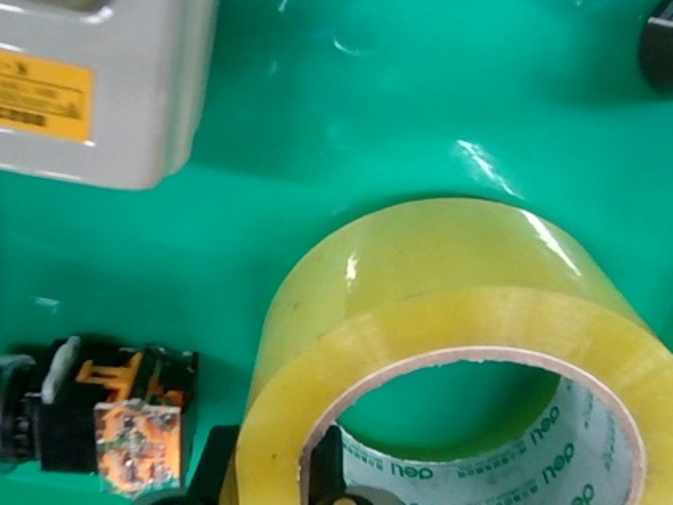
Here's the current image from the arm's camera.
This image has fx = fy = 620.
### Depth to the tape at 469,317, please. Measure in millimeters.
about 125 mm

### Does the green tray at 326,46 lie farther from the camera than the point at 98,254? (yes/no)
no

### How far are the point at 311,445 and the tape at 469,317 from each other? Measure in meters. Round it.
about 0.05 m

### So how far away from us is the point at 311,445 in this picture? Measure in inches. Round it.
about 5 in

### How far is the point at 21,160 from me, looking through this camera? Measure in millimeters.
about 115 mm

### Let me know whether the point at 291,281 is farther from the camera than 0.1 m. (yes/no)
yes

